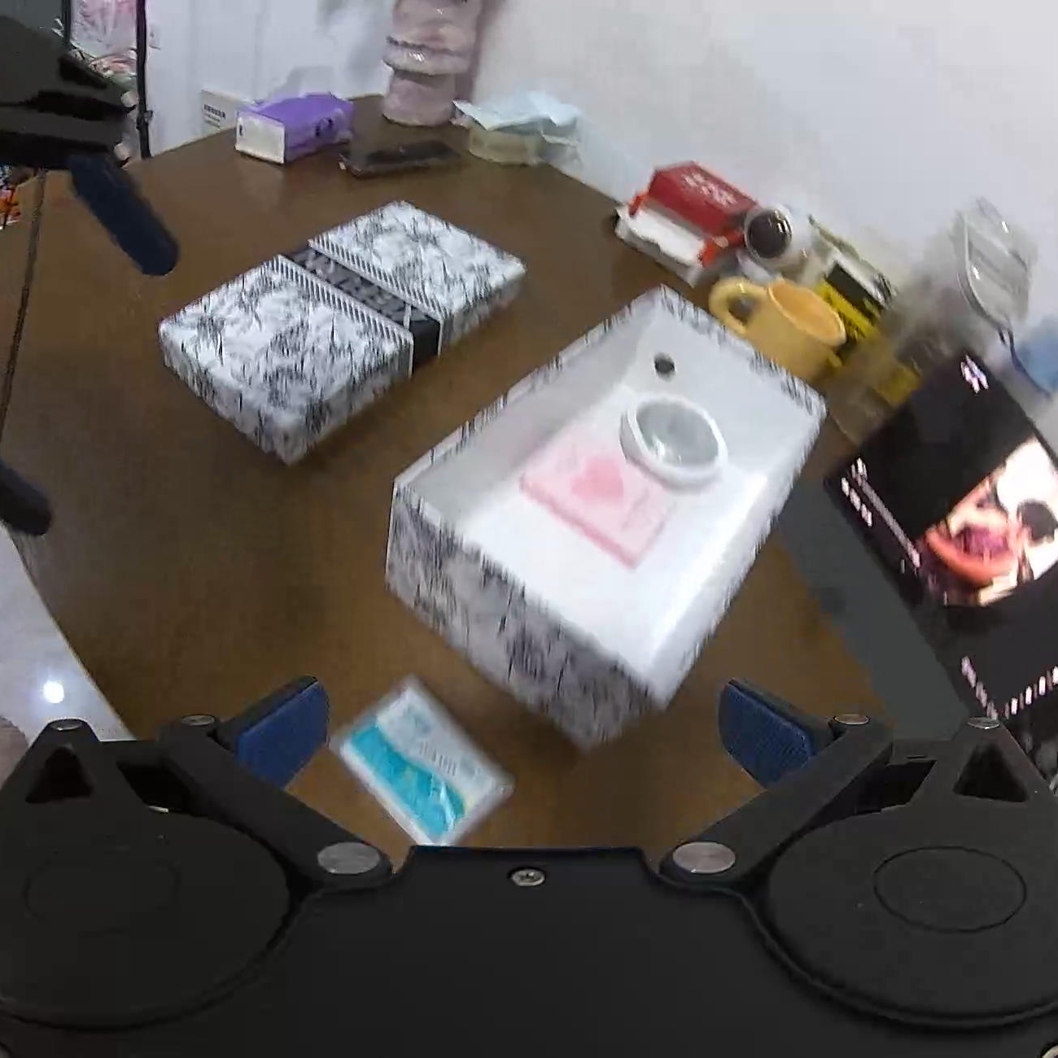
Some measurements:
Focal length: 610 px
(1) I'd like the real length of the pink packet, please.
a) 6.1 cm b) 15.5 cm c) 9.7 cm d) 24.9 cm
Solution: c) 9.7 cm
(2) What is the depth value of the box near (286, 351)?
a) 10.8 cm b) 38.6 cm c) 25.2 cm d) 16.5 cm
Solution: b) 38.6 cm
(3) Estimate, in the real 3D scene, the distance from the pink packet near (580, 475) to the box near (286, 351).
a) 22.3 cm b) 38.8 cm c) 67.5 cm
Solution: a) 22.3 cm
